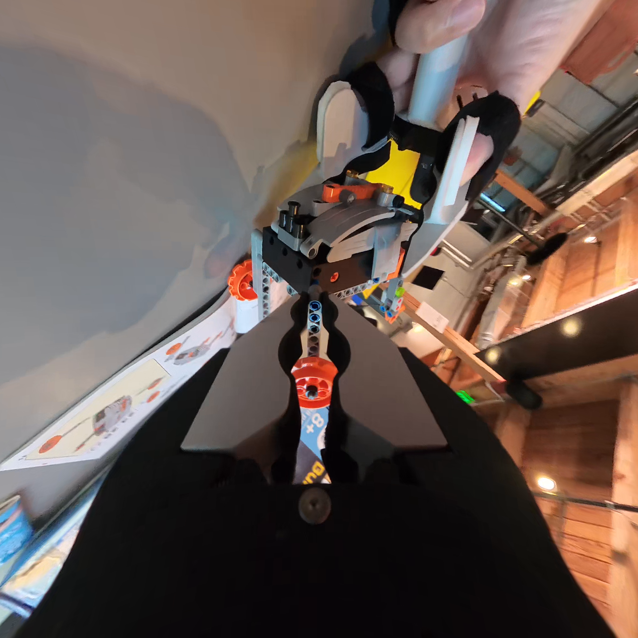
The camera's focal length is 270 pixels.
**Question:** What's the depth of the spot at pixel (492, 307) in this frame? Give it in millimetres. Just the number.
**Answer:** 4645

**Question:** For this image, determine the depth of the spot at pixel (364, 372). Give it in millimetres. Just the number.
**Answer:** 85

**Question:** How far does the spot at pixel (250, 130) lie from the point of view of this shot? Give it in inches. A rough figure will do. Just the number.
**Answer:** 5

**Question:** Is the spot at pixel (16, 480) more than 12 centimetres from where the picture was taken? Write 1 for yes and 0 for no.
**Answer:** 1

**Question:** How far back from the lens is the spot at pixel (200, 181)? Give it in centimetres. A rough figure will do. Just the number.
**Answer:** 13

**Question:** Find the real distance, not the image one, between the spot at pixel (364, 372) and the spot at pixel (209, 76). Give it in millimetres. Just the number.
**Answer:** 122

